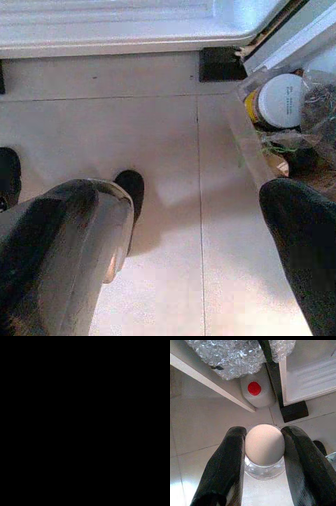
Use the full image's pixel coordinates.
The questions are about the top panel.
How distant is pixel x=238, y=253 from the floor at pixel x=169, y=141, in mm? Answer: 293 mm.
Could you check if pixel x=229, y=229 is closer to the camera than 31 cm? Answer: No.
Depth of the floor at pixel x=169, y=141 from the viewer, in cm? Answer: 61.8 cm.
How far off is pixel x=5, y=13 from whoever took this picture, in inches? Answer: 19.0 in.
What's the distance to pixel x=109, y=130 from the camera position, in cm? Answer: 60.3 cm.
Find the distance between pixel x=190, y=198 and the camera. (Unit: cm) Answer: 62.9 cm.
